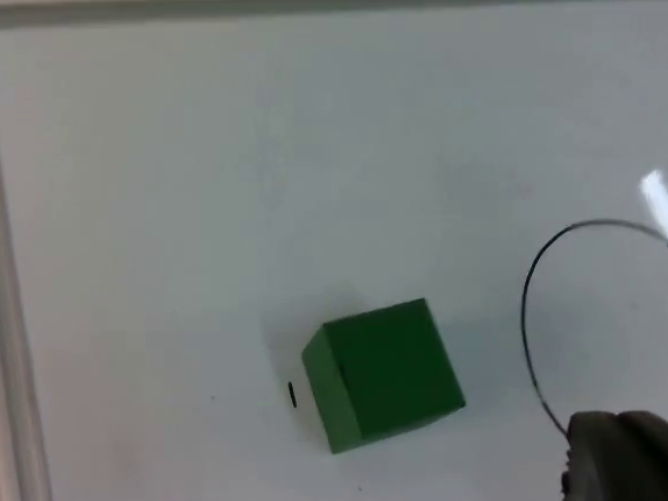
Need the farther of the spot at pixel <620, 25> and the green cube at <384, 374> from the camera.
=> spot at pixel <620, 25>
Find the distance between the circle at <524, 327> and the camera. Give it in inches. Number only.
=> 14.8
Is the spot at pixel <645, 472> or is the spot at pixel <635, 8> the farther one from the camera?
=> spot at pixel <635, 8>
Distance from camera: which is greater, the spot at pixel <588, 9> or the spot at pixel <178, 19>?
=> spot at pixel <588, 9>
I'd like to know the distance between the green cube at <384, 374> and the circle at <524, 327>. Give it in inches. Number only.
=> 4.6
